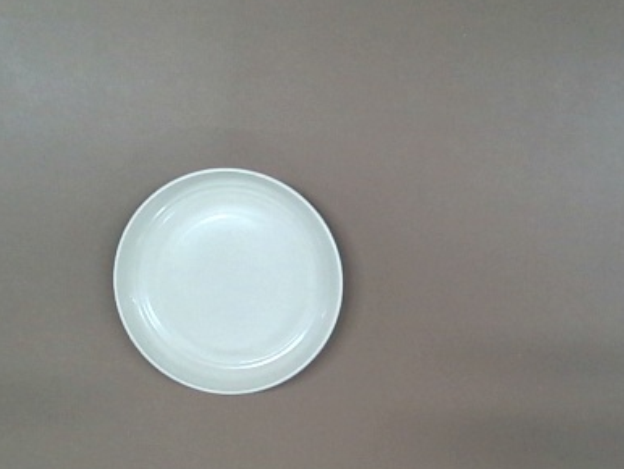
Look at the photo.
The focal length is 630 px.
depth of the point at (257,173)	54 cm.
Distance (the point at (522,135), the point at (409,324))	19 cm.
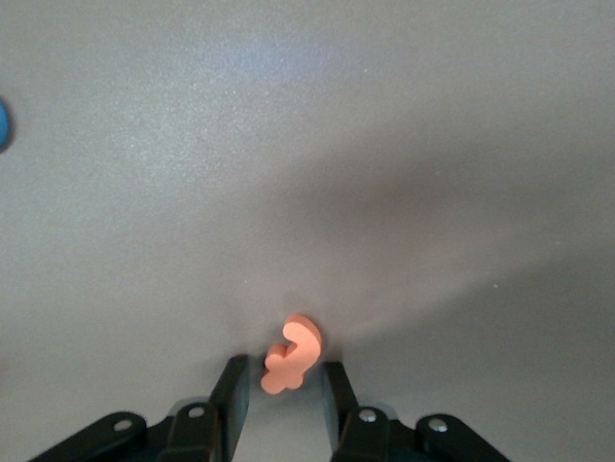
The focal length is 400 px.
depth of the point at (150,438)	11 cm.
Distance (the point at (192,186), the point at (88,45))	6 cm.
